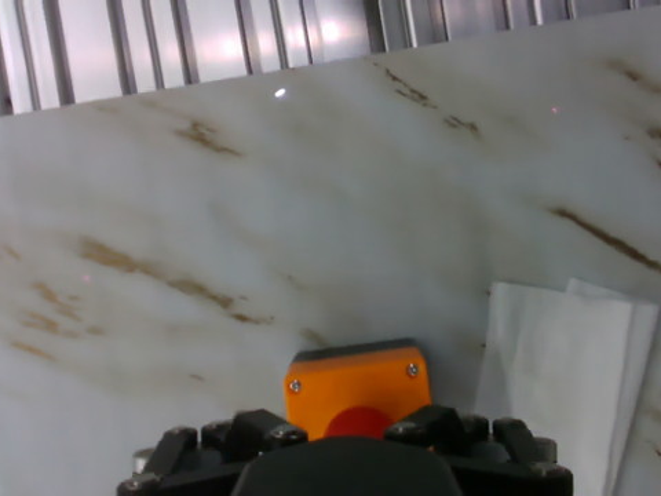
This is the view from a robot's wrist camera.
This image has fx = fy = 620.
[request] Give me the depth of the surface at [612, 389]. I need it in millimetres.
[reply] 390
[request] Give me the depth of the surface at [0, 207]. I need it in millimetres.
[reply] 402
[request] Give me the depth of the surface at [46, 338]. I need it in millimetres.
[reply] 404
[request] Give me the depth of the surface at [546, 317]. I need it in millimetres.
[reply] 390
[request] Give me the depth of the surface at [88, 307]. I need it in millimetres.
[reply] 402
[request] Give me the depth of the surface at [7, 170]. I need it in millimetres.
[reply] 400
